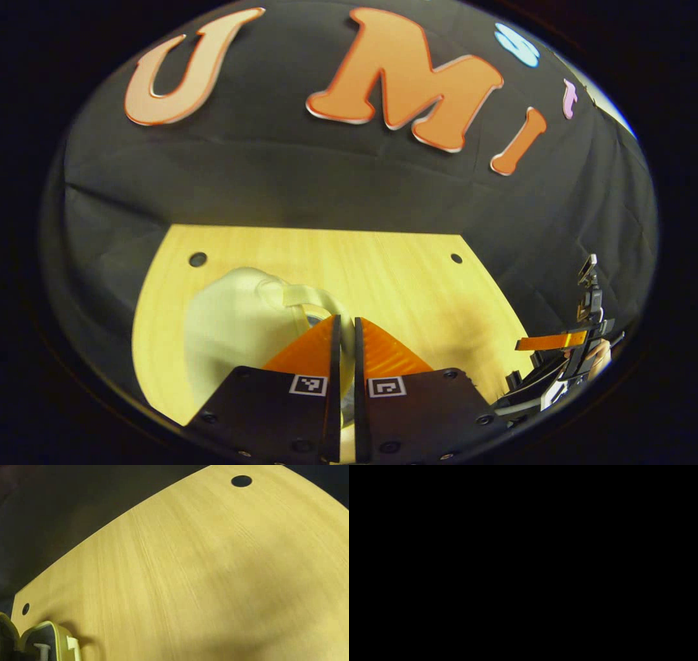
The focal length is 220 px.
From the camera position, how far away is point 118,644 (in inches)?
16.22

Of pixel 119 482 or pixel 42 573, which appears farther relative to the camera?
pixel 42 573

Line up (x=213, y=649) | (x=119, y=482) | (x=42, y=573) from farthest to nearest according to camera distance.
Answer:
(x=42, y=573) → (x=119, y=482) → (x=213, y=649)

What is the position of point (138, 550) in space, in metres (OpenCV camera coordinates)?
(-0.091, -0.035, 0.525)

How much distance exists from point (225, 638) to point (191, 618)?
7.9 centimetres

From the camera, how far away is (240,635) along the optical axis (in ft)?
1.102

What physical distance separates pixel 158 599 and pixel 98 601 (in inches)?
6.58

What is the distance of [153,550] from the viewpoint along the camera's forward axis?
505mm

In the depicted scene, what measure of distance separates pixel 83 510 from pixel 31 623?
464mm

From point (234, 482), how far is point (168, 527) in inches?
9.22

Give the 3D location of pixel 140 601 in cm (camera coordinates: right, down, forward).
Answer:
(-7.5, 9.6, 44.9)

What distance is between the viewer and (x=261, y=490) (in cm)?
46.4

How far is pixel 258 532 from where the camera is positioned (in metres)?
0.420

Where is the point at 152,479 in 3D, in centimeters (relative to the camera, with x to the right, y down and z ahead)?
(-5.0, -28.3, 57.9)

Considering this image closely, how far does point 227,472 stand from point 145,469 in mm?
227

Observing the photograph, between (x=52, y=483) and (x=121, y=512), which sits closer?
(x=52, y=483)

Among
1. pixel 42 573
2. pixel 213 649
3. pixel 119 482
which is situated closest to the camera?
pixel 213 649

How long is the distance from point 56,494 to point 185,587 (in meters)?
0.422

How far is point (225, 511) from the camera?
0.476 m

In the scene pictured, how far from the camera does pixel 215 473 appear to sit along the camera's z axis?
548mm

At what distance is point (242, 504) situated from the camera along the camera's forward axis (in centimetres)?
46.7

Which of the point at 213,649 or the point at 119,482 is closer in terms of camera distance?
the point at 213,649

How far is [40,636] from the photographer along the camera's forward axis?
1.421 feet
